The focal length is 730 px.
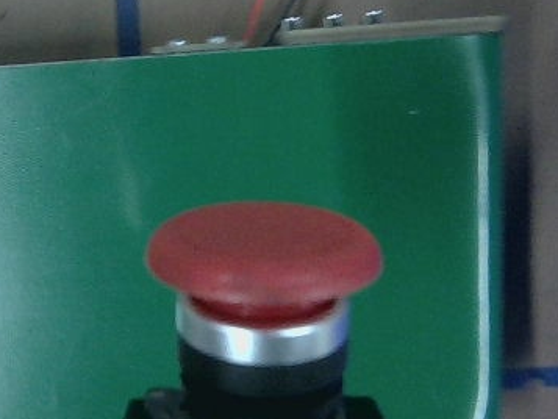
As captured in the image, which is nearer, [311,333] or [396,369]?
[311,333]

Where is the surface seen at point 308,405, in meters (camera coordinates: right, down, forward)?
(0.005, 0.034, 0.131)

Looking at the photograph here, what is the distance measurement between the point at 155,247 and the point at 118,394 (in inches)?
5.93

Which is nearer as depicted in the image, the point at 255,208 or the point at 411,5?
the point at 255,208

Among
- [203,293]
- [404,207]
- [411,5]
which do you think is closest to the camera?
[203,293]

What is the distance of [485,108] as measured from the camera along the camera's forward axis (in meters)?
0.26

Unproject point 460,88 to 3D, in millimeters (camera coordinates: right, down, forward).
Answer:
(63, -42, 260)

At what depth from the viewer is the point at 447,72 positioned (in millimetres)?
259

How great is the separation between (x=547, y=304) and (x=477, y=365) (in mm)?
92

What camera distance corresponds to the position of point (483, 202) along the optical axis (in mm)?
271

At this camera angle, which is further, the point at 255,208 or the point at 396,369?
the point at 396,369

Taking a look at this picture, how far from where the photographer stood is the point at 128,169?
255 millimetres

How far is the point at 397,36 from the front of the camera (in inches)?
10.03

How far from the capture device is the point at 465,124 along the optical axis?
0.26 m

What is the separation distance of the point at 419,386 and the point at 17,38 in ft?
0.72

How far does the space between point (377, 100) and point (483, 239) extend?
0.06m

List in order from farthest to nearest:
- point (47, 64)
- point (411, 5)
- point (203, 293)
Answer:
point (411, 5) → point (47, 64) → point (203, 293)

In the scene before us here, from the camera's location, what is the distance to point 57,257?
10.16 inches

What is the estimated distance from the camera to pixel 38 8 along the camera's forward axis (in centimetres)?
30.8

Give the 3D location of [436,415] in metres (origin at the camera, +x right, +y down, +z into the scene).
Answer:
(0.058, 0.076, 0.280)

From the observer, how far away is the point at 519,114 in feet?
1.11

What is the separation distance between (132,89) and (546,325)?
226 millimetres

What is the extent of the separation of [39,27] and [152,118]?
9.7 cm
